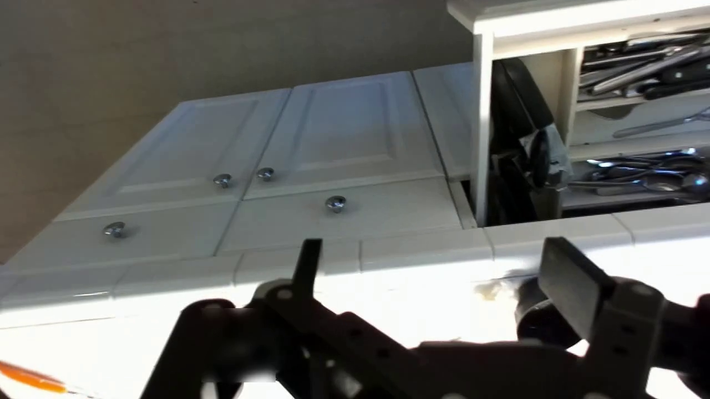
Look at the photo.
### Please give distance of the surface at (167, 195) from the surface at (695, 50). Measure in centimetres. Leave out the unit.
79.1

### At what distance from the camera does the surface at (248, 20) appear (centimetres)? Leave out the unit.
118.4

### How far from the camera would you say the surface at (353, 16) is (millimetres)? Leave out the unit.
1167

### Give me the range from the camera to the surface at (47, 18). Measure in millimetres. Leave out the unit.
1209

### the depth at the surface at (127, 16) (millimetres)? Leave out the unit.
1198

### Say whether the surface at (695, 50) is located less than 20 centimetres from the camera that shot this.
no

